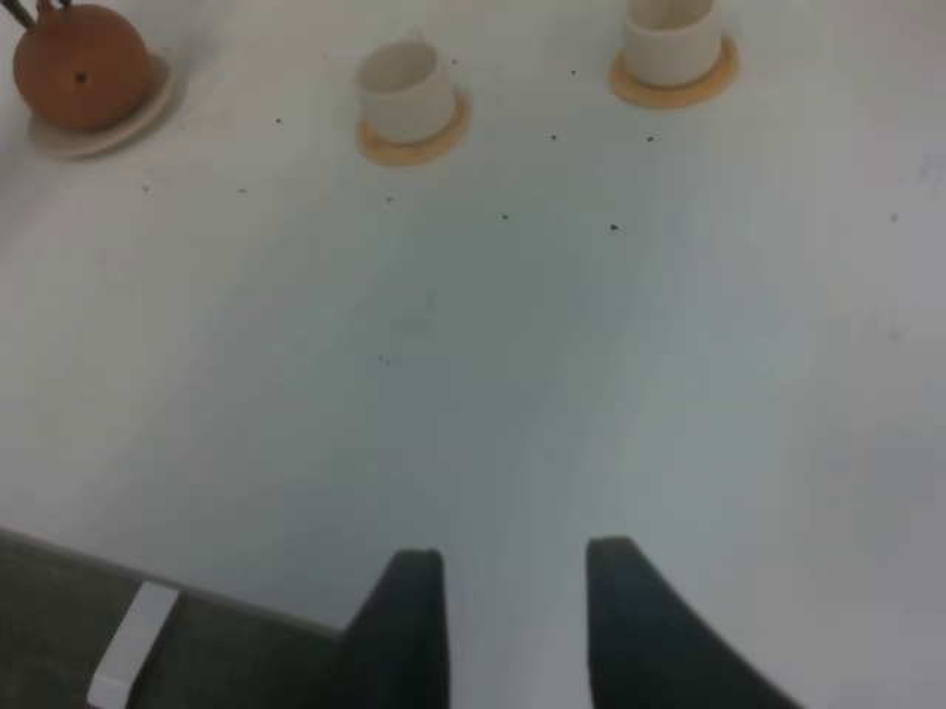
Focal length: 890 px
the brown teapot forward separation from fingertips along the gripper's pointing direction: 14.4 inches
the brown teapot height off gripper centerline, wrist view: 1.6 inches up
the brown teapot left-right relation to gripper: left
